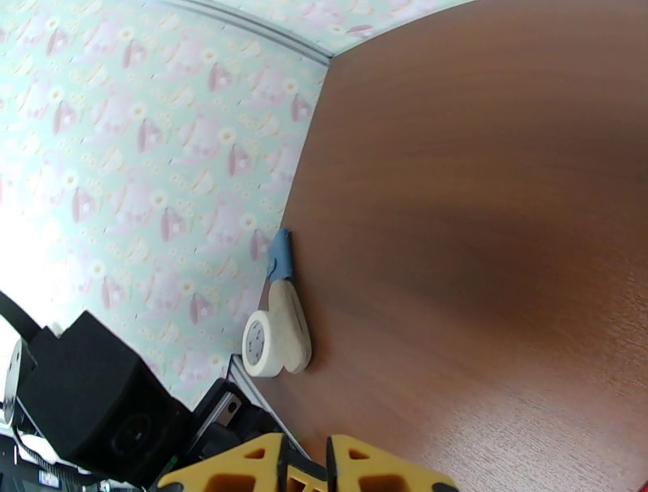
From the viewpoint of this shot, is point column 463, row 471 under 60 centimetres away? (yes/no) yes
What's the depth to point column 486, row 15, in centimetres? about 30.0 centimetres
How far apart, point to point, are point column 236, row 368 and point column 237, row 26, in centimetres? about 76.2 centimetres
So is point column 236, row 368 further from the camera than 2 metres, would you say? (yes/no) no
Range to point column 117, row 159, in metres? about 0.544 metres
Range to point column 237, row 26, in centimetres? about 57.2 centimetres
